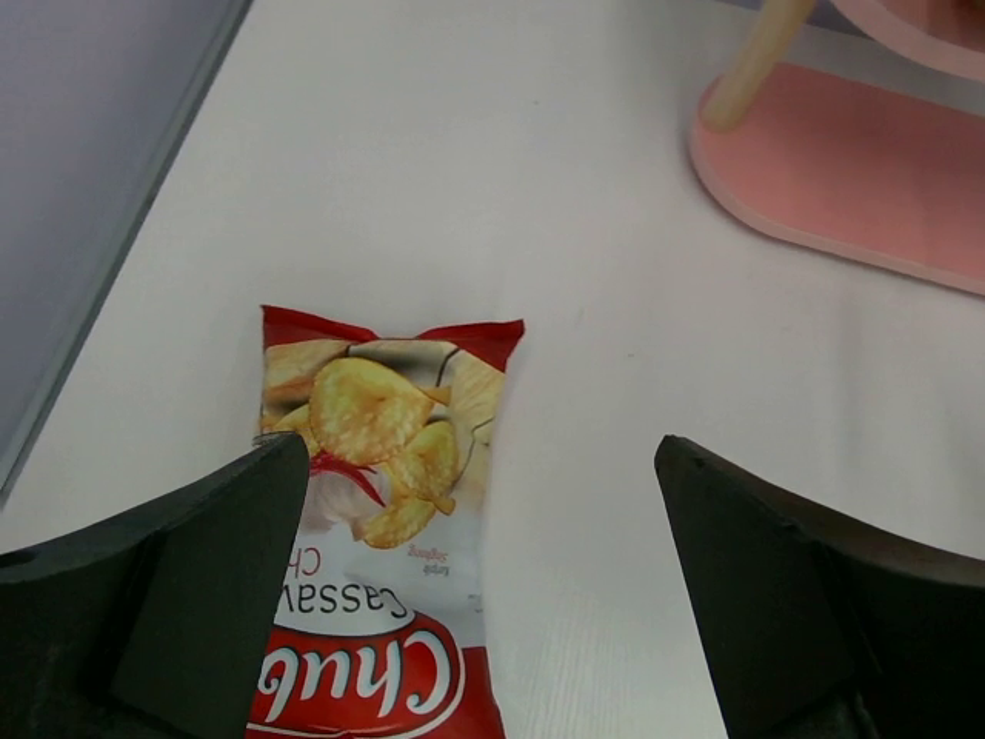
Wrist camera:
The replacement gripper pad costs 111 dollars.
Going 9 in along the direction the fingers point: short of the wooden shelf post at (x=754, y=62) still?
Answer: yes
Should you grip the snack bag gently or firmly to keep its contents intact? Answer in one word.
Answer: Gently
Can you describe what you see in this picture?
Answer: A bag of cassava chips lies upside down from my view on a white surface between two dark gripper fingers, with part of a pink stand with a wooden post at the upper right.
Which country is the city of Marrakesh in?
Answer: Morocco
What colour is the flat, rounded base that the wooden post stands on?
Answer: Pink
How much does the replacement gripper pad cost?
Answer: 111 dollars
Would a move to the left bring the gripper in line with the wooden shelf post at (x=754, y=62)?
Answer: no
